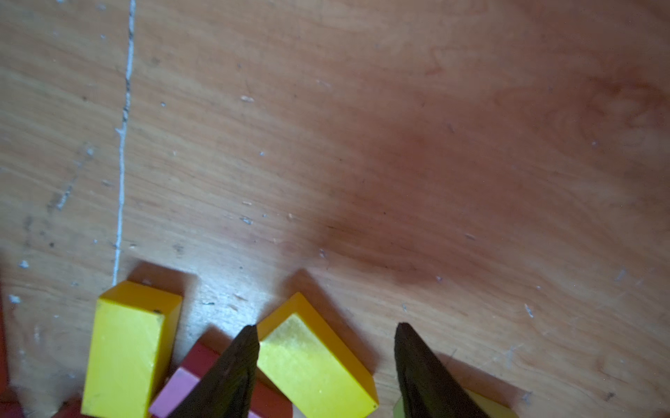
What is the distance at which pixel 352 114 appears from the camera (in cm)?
10.3

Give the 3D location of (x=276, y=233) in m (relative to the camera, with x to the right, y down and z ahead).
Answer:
(-0.025, 0.012, 0.111)

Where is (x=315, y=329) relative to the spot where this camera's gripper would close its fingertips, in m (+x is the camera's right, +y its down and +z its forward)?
(-0.007, 0.002, 0.012)

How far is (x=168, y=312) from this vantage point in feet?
0.34

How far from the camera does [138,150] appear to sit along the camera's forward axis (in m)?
0.10

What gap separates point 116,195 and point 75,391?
0.10 meters

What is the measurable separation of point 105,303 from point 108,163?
0.184 ft

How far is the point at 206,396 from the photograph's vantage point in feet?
0.20

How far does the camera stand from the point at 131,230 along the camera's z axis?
0.356 ft

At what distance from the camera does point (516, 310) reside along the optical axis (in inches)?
4.73

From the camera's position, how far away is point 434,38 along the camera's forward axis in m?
0.10

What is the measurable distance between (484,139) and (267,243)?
0.11 meters

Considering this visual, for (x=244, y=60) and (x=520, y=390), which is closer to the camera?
(x=244, y=60)

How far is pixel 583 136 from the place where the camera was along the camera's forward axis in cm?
10.6

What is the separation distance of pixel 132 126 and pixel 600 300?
23.7 cm

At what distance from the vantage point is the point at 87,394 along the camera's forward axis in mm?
106

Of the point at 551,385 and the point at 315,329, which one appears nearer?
the point at 315,329

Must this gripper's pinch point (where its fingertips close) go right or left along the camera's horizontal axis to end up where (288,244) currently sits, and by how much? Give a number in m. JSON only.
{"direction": "left", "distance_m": 0.020}

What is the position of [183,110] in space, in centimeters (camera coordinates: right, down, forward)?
(-6.2, -3.8, 10.1)

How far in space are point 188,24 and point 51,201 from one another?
96 mm

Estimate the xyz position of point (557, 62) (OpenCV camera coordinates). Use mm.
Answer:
(98, -57, 101)

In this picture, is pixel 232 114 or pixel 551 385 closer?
pixel 232 114

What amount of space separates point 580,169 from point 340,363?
13.9cm

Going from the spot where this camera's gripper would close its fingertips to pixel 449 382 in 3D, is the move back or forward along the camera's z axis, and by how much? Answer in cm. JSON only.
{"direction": "back", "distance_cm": 3.0}

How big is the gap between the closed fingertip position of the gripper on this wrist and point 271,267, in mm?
41
